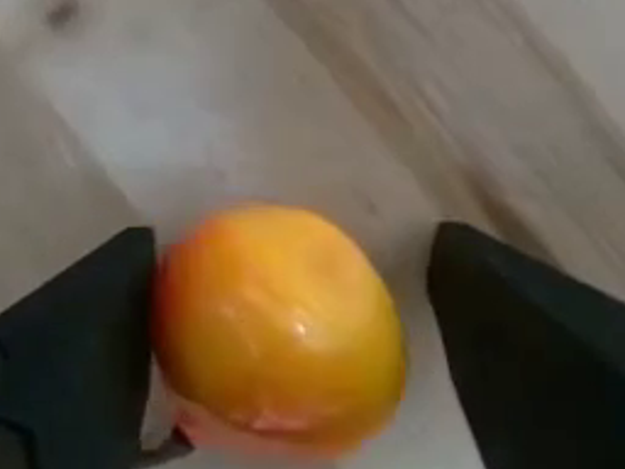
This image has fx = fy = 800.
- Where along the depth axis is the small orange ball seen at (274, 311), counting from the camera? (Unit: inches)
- Around 3.6 inches
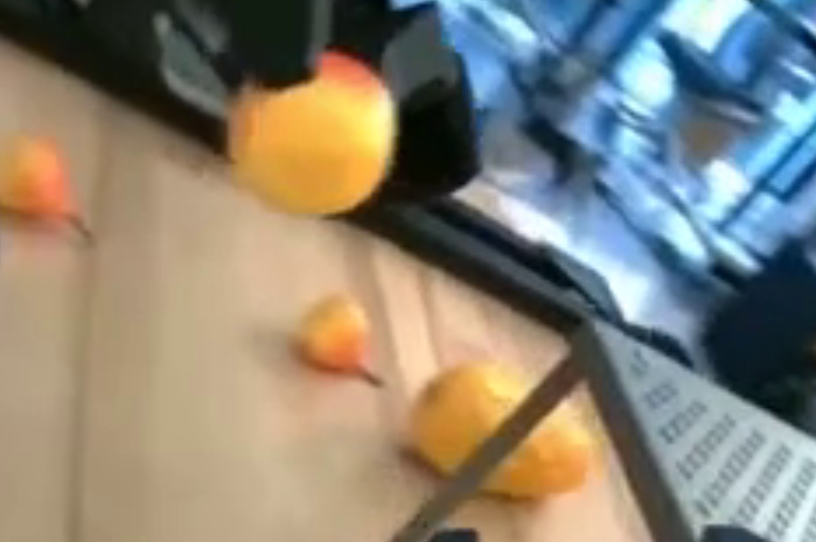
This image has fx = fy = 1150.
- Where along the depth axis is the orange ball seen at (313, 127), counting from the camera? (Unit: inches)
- Around 8.4 inches
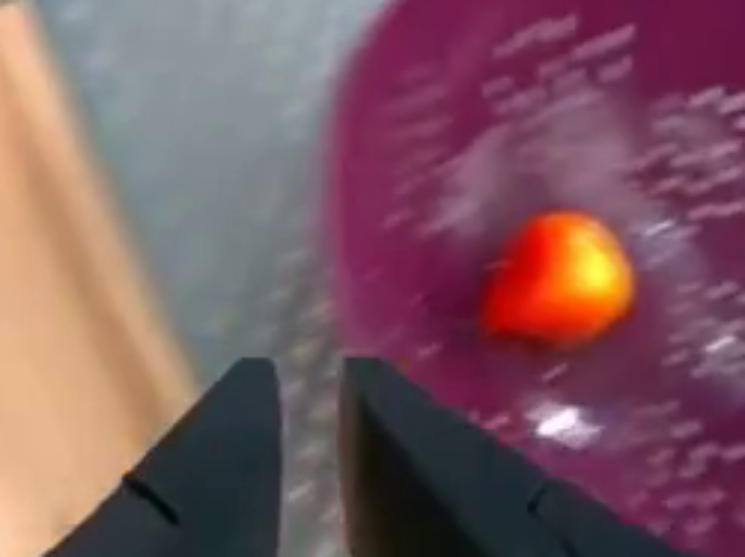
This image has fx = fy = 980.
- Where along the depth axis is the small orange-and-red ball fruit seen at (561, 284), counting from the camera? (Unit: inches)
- Around 8.9 inches
